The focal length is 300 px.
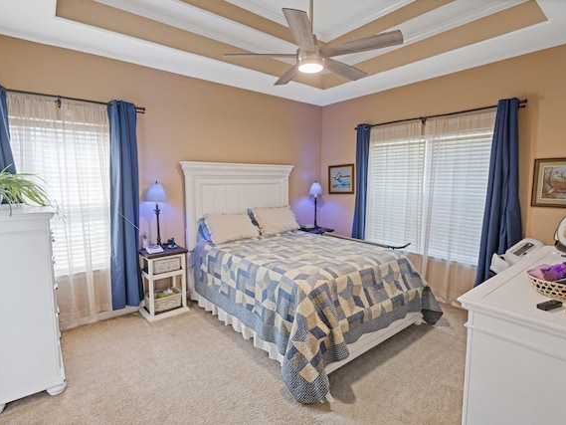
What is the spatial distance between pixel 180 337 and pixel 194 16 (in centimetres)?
304

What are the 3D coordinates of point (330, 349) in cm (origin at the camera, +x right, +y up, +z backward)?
(34, -98, -216)

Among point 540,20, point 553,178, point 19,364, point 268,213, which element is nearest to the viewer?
point 19,364

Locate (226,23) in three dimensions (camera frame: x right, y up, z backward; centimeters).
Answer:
(-56, 186, -297)

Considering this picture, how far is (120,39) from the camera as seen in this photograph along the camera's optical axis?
269 cm

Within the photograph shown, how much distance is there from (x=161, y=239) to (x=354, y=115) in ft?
10.5

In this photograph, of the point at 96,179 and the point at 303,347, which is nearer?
the point at 303,347

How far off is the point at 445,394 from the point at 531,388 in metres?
1.05

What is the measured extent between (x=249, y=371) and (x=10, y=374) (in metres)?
1.58

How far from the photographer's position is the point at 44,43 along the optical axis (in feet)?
8.90

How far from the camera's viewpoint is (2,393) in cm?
195

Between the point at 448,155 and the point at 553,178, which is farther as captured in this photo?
the point at 448,155

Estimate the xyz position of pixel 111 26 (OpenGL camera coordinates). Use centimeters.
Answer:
(-147, 160, -260)

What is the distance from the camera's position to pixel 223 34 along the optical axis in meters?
3.16

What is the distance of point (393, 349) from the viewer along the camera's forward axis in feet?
8.78

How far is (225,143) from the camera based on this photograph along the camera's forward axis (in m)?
3.99

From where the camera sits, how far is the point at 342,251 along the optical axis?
3085 millimetres

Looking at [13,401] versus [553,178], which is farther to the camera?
[553,178]

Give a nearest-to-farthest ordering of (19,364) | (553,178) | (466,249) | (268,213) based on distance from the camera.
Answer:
1. (19,364)
2. (553,178)
3. (466,249)
4. (268,213)

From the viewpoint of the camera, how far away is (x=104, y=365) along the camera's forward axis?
243 centimetres

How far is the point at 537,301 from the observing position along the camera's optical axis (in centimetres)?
138

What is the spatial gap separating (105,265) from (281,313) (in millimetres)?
2050

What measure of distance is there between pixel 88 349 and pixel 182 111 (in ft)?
8.66
